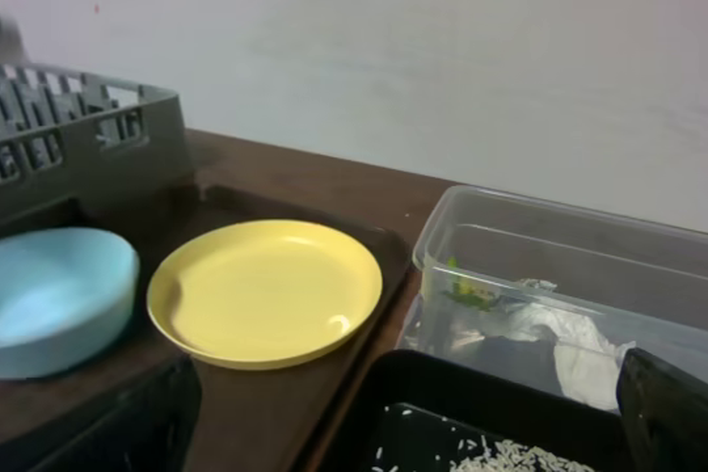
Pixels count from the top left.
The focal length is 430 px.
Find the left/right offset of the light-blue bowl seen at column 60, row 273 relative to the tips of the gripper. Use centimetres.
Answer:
29.7 left
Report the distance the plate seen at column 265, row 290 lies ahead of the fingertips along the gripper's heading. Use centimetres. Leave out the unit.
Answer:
24.1
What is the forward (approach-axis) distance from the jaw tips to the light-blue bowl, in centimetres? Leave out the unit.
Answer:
24.5
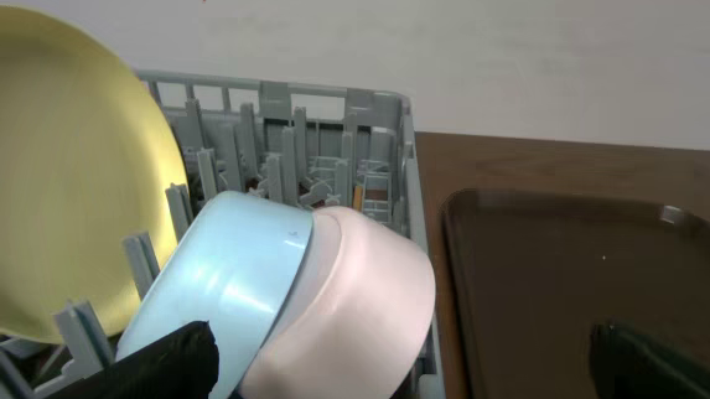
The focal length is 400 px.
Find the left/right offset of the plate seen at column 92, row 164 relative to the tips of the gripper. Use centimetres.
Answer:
20.4 left
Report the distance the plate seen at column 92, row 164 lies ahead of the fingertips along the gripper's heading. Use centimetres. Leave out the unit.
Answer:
17.7
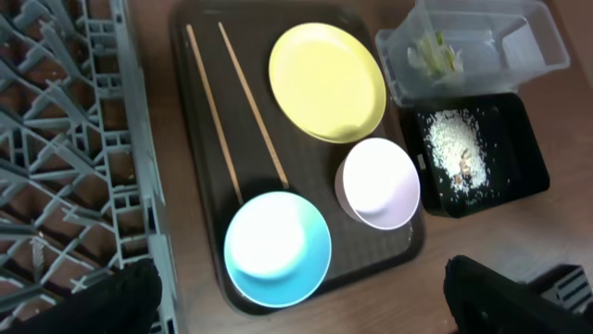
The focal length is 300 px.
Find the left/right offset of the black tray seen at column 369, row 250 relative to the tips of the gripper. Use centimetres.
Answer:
9.7 right
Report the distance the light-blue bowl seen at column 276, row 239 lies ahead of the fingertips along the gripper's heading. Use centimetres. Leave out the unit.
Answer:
22.0
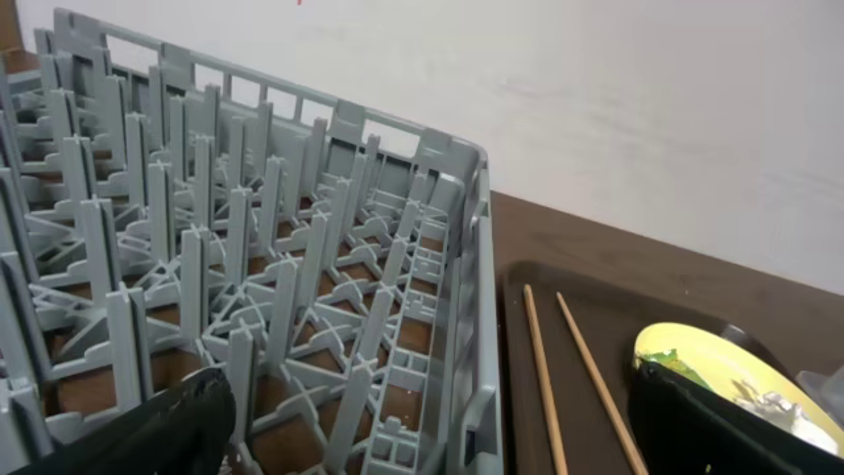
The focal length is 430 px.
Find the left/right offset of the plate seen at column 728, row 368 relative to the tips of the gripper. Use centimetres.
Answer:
29.2 right
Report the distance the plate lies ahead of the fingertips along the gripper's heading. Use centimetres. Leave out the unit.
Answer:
24.1
